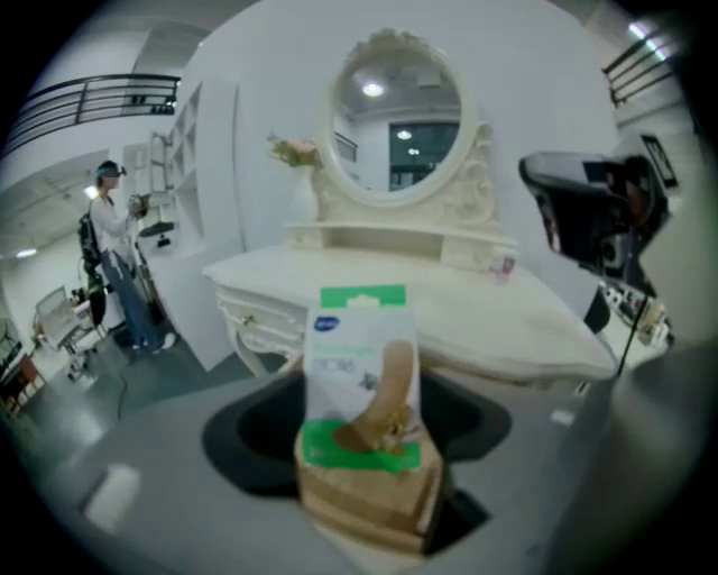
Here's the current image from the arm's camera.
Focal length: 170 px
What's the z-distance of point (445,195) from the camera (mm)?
Roughly 422 millimetres.
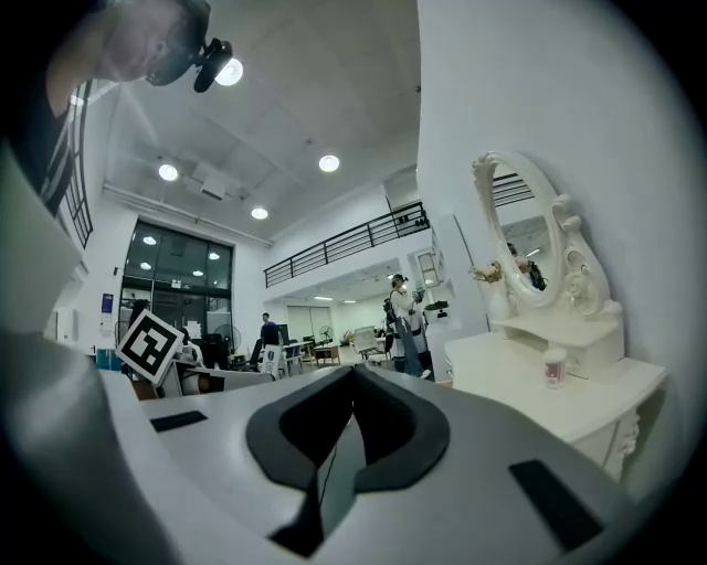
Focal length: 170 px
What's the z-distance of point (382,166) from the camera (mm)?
Roughly 4261 millimetres.
